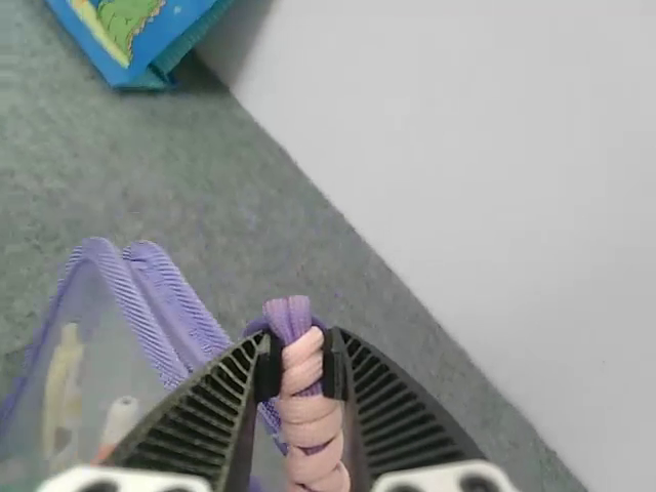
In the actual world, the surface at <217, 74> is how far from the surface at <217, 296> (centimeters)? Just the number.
33.6
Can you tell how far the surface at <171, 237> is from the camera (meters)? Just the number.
0.427
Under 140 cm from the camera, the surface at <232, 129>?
Yes.
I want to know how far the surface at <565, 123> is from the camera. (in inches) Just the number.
15.9
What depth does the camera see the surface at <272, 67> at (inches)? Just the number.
21.9
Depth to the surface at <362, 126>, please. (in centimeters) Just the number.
51.6
